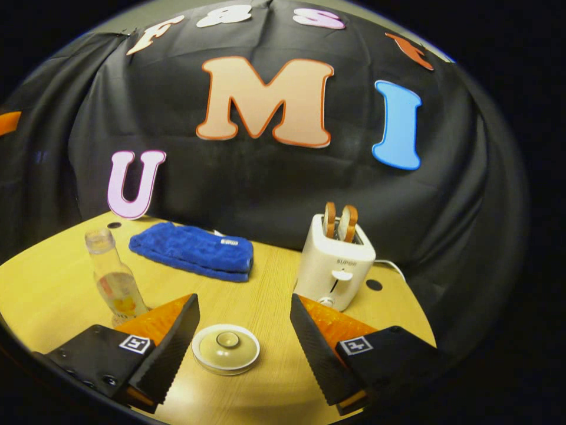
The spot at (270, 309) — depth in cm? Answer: 33.1
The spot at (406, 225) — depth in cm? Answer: 48.5
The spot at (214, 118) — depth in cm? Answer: 44.5
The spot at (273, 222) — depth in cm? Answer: 57.2
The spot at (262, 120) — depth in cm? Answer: 45.1
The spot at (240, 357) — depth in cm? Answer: 17.2
